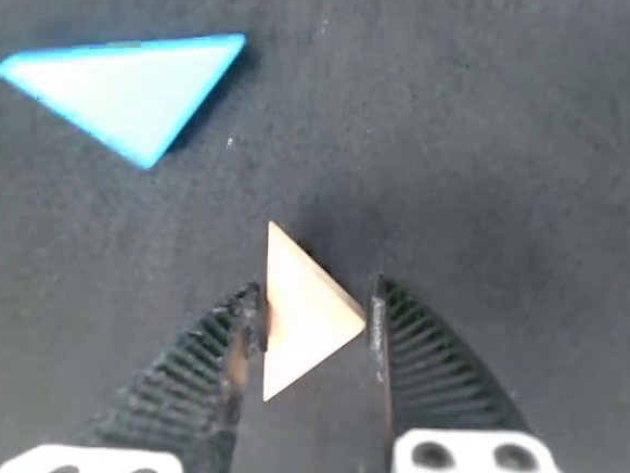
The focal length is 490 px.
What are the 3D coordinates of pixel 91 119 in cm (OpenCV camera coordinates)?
(-5.0, -2.6, 10.9)

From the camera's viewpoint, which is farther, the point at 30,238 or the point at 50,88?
the point at 30,238

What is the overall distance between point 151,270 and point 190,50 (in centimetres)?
5.9

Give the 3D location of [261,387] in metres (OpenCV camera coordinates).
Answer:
(-0.017, 0.047, 0.154)

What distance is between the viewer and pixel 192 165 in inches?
4.75

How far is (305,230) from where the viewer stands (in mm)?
129

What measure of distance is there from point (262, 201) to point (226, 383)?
0.049 m

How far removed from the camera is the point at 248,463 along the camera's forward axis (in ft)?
0.539

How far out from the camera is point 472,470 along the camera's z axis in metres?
0.073

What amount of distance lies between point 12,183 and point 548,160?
0.134 m

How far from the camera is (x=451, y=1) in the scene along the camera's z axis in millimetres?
111

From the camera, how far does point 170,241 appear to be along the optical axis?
0.423ft

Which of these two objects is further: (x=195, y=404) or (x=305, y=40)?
(x=305, y=40)

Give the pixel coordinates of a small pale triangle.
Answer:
(305,316)

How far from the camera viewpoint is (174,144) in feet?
0.389

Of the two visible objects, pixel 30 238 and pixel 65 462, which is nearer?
pixel 65 462

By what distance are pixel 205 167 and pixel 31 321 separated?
6.9cm

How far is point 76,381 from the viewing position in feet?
0.483
